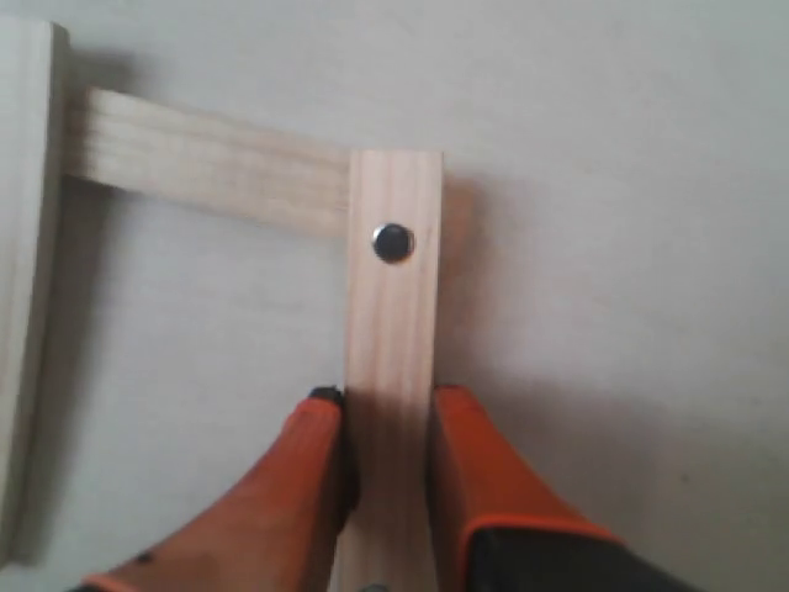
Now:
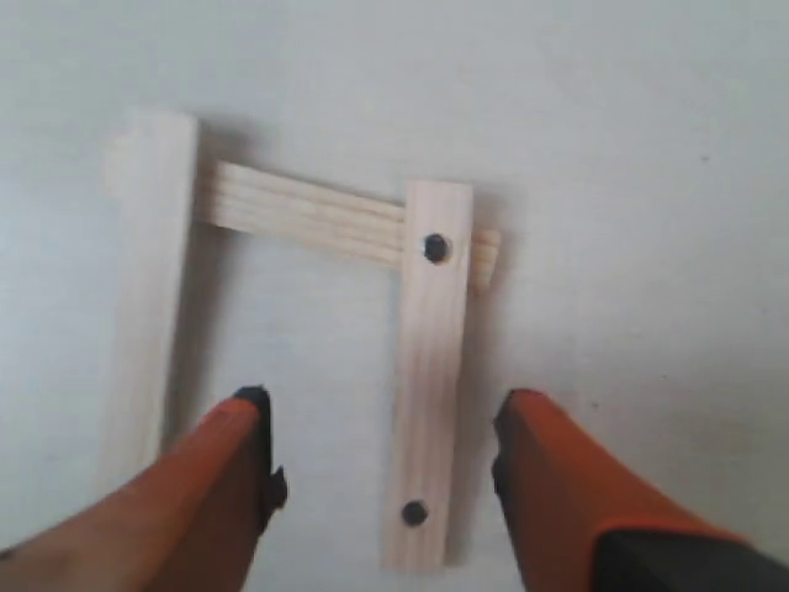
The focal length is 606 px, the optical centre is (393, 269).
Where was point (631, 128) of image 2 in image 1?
[787, 139]
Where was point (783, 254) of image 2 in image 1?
out of view
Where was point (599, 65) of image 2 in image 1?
[764, 51]
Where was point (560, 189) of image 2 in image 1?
[686, 198]
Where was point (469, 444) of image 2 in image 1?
hidden
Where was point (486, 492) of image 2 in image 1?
hidden
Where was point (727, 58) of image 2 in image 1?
out of view
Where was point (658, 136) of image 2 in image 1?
out of view
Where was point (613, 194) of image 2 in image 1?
[749, 217]
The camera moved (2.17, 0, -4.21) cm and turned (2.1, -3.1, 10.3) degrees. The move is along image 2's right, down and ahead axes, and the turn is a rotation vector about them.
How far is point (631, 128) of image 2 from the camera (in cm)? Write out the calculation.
Match in image 1: (787, 139)
Lens distortion: small
With the camera's turn undone = (787, 139) rotated by (-2.1, 3.1, -10.3) degrees = (802, 85)
Shift in x = 802 - 631 = 171 px
Pixels from centre = 802 - 393 = 409 px
Depth = (focal length * move right - pixels from centre * move ahead) / shift = (606 * 2.17 - 409 * (-4.21)) / 171 = (1315.02 - (-1721.89)) / 171 = 3036.91 / 171 = 17.8 cm
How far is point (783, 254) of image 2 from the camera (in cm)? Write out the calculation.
Match in image 1: out of view, so can't triangulate
Estimated depth ≈ 17.9 cm
